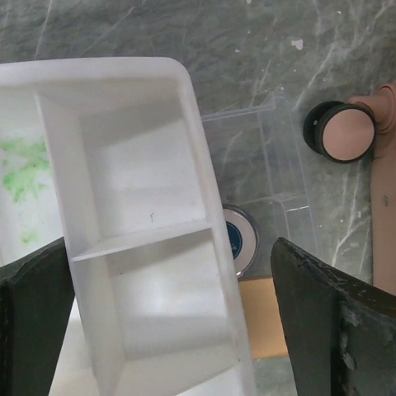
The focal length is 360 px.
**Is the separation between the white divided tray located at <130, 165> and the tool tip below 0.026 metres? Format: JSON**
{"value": false}

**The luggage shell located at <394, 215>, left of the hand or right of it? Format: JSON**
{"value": "right"}

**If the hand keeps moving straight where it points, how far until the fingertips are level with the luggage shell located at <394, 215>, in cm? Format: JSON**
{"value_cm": 10.0}

